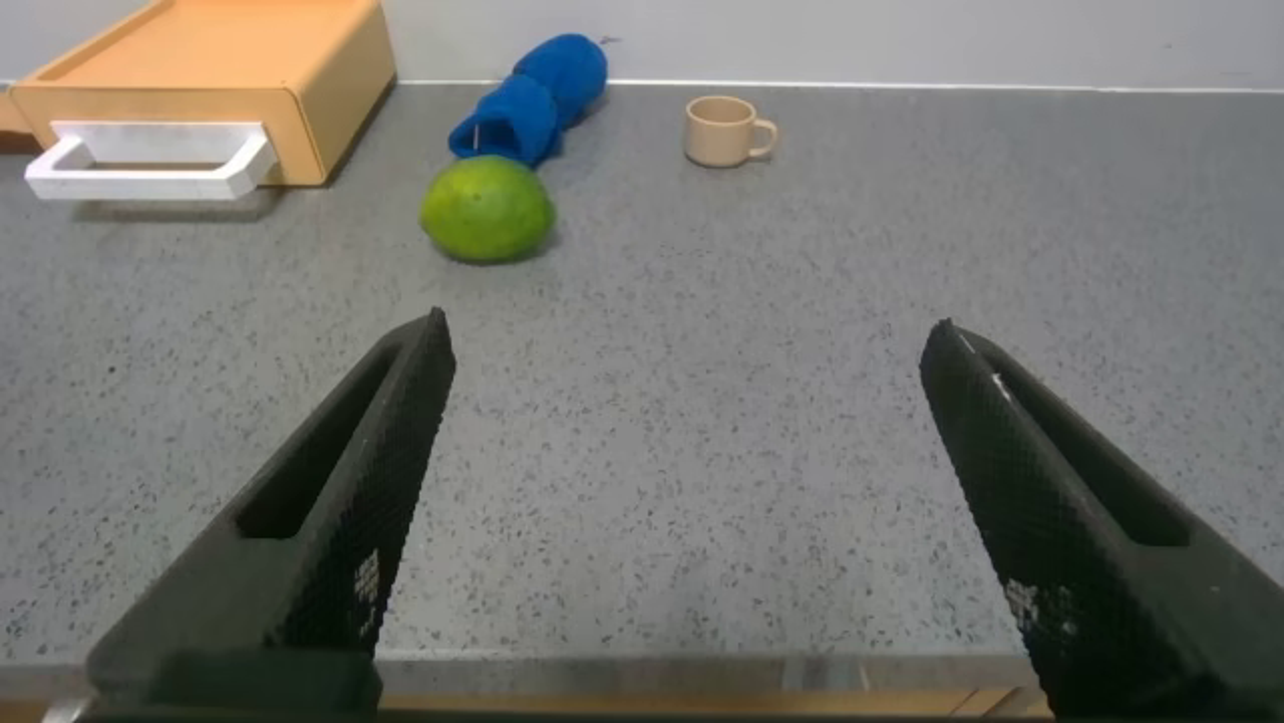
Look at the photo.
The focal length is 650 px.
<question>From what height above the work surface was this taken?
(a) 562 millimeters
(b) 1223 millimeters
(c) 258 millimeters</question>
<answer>(c) 258 millimeters</answer>
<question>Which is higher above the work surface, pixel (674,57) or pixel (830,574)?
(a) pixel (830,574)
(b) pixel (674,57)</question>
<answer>(b) pixel (674,57)</answer>
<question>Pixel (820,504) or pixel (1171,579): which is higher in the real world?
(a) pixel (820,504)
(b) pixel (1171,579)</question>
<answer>(b) pixel (1171,579)</answer>
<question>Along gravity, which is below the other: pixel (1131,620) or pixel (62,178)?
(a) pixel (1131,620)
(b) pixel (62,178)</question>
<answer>(b) pixel (62,178)</answer>
